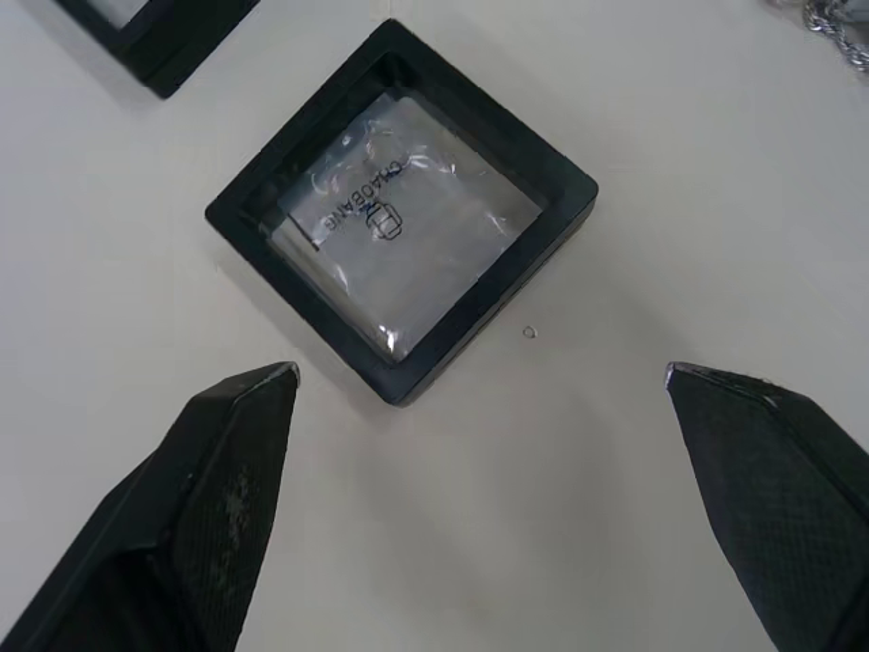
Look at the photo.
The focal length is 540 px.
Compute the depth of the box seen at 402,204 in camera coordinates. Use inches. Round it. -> 6in
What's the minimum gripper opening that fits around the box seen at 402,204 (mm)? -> 72mm
